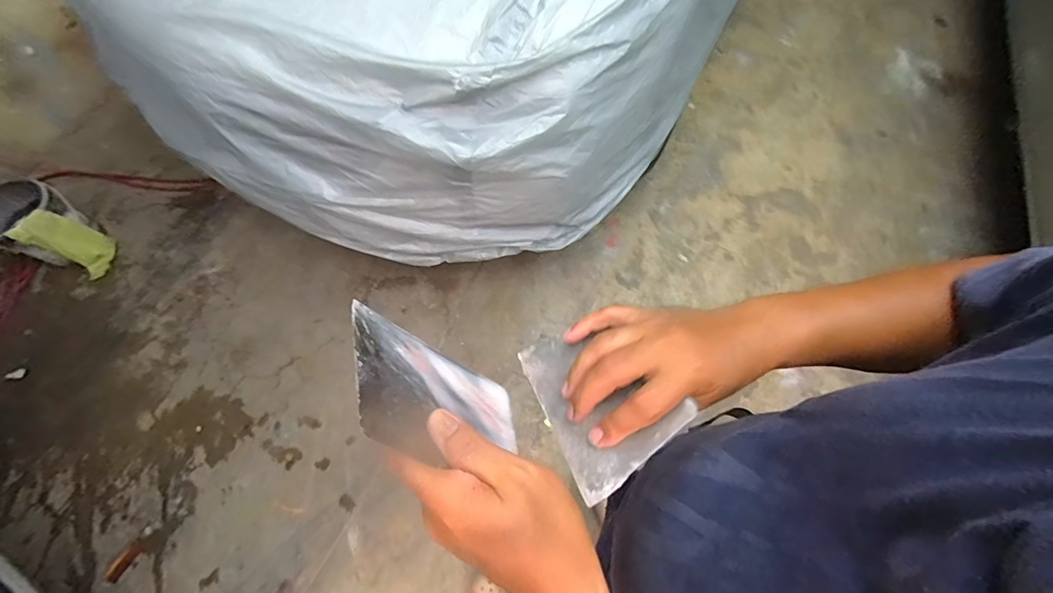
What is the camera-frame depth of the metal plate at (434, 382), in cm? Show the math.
Edges: (354, 352), (518, 450)
Physical span across the line of sight ≈ 12.0 cm
Span in the image = sqrt((518 - 354)^2 + (450 - 352)^2) = 191 px
Focal length ≈ 470 px
Distance = focal length * physical span / span in the image = 470 * 12.0 / 191 = 29.5 cm
